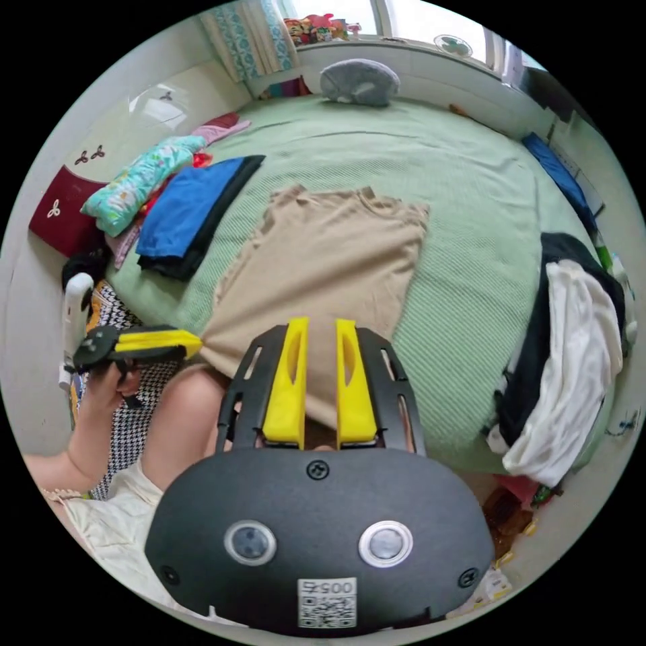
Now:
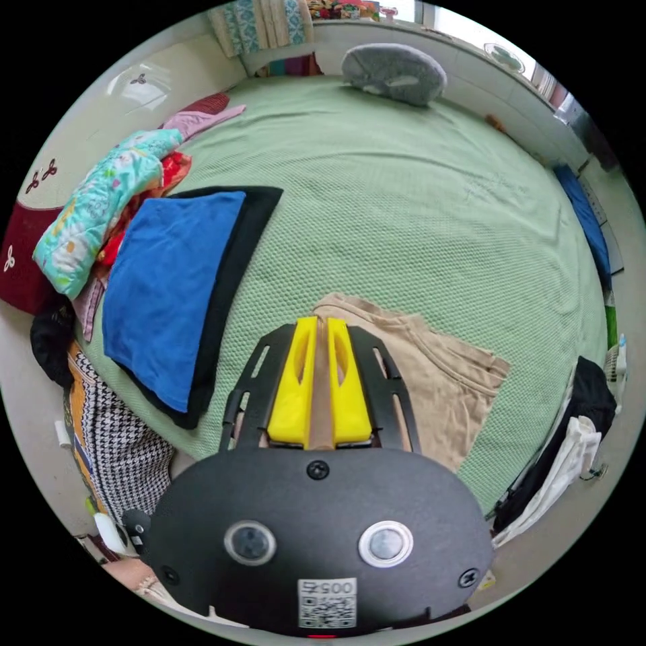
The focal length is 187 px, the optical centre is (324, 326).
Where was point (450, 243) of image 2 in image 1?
[369, 163]
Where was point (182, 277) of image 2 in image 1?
[203, 195]
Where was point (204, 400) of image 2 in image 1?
[196, 262]
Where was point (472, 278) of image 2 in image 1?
[386, 176]
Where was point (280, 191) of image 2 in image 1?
[265, 157]
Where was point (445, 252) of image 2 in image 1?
[364, 167]
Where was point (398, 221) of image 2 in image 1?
[333, 159]
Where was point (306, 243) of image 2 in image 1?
[276, 176]
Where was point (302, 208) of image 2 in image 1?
[277, 164]
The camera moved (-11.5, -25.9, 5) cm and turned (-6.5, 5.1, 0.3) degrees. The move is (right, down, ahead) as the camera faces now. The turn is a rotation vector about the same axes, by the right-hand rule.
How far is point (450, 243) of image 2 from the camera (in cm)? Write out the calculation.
Same point in image 1: (369, 163)
Lens distortion: too large to triangulate
Depth by eye ≈ 22.1 cm
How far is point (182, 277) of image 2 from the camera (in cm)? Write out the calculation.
Same point in image 1: (203, 195)
Lens distortion: too large to triangulate
Depth by eye ≈ 19.5 cm
